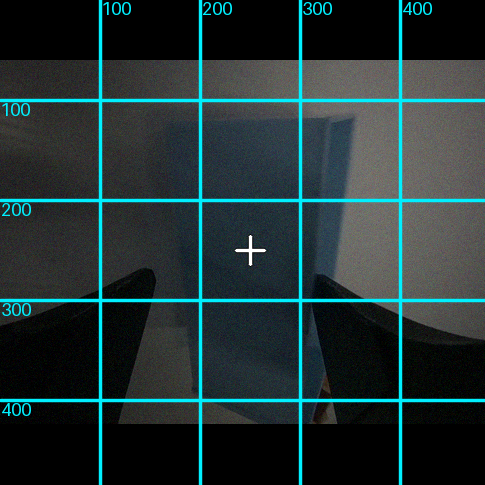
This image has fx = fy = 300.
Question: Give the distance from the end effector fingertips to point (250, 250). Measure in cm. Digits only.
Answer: 2.1

